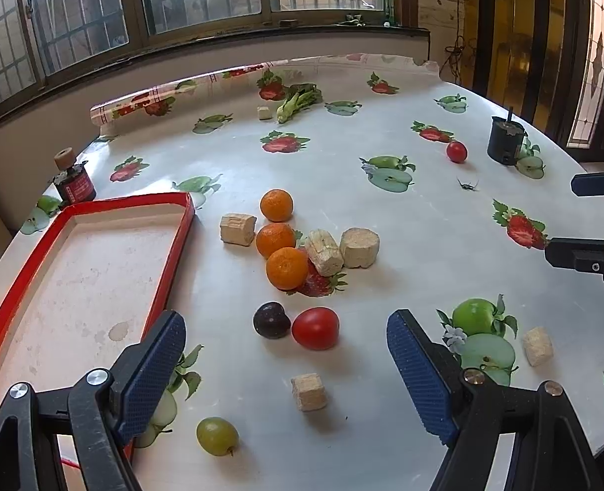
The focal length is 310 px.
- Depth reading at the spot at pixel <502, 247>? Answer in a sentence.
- The depth of the spot at pixel <502, 247> is 11.1 in.
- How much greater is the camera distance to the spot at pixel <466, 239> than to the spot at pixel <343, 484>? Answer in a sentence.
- The difference in camera distance, the spot at pixel <466, 239> minus the spot at pixel <343, 484>, is 5.7 in.
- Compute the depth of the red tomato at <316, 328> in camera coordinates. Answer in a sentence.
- The z-distance from the camera to the red tomato at <316, 328> is 8.2 in.
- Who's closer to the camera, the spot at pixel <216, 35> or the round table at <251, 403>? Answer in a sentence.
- In this photo, of the spot at pixel <216, 35> and the round table at <251, 403>, the one closer to the camera is the round table at <251, 403>.
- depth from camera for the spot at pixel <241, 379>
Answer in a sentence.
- The spot at pixel <241, 379> sits 8.1 in from the camera.
